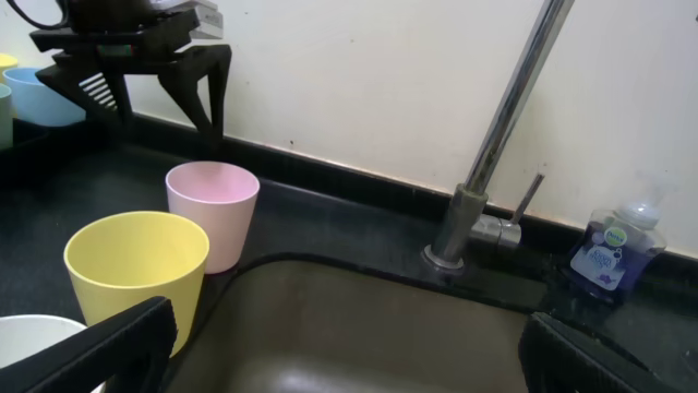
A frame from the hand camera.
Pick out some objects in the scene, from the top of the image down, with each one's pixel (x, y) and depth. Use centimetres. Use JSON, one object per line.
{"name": "pink cup", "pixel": [220, 198], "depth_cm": 34.6}
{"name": "metal faucet", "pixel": [465, 219], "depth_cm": 38.3}
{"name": "soap dispenser bottle", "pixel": [616, 246], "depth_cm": 42.5}
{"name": "yellow cup", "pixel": [115, 263], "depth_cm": 25.4}
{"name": "sink", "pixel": [281, 326], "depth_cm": 29.5}
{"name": "white cup", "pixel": [24, 336], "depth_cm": 23.0}

